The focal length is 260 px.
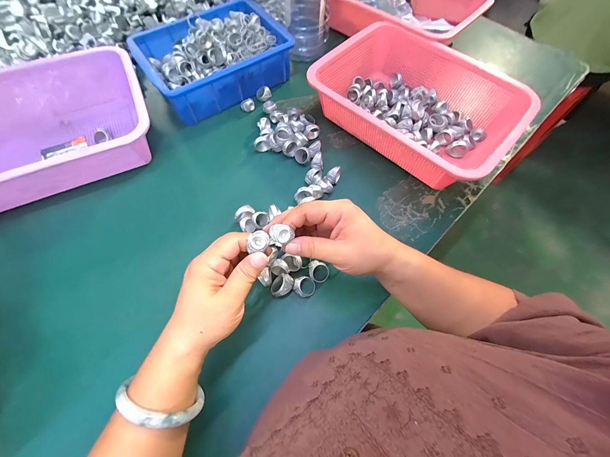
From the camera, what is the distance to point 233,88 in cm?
44.7

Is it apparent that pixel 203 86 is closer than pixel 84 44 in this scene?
Yes

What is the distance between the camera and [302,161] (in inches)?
16.51

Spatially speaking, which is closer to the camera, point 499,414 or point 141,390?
point 499,414

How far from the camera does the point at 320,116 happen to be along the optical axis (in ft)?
1.518

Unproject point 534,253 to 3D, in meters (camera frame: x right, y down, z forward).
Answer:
(1.027, 0.111, 1.166)

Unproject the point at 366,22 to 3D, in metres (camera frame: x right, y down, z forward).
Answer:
(0.116, -0.389, 0.489)

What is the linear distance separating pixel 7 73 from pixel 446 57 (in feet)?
2.434

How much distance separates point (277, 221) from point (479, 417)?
0.207 meters

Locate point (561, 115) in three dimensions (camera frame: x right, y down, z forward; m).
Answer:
(0.968, -0.428, 0.981)

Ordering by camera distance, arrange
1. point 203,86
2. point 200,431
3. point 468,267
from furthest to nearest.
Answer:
point 468,267, point 203,86, point 200,431

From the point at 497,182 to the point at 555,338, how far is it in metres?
1.322

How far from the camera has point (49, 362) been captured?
11.92 inches

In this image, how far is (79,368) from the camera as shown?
301 millimetres

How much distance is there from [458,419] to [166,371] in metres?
0.209

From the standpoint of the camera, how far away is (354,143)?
1.466 ft

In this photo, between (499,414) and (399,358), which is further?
(399,358)

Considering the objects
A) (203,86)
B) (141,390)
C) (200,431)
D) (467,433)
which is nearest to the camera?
(467,433)

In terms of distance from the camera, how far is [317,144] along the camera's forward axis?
1.358 ft

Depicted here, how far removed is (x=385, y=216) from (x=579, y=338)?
23.5cm

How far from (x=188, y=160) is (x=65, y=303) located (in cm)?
25.6

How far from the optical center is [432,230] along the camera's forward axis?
378mm

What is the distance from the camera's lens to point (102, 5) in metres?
0.490
